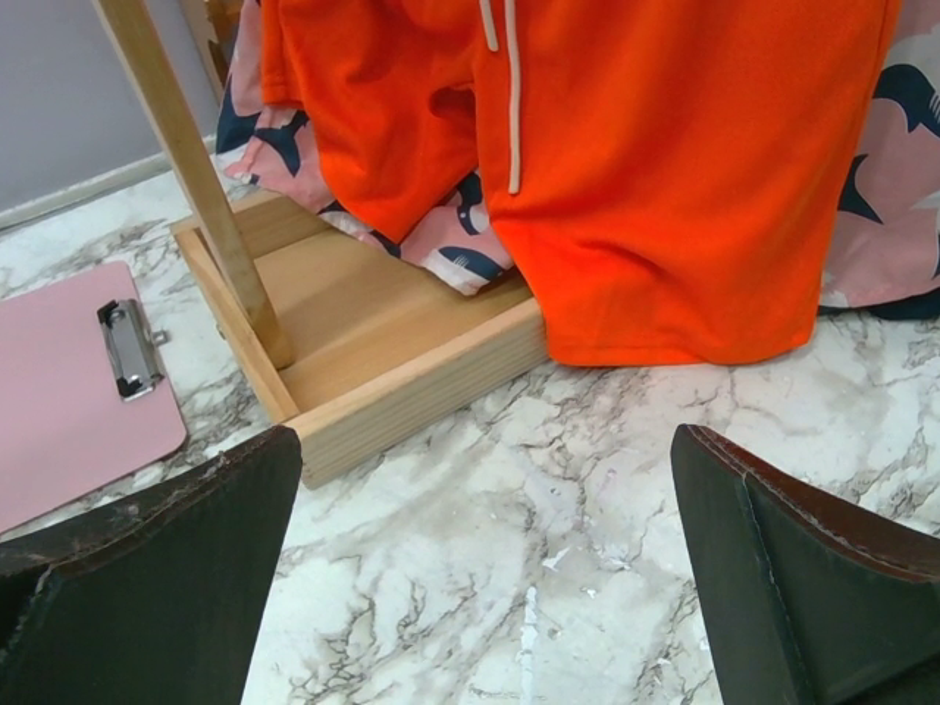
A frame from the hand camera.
Q1. How far does the white drawstring near (x=516, y=132) sit from the gripper fingertips? Reply in plain English.
A1. roughly 32.8 cm

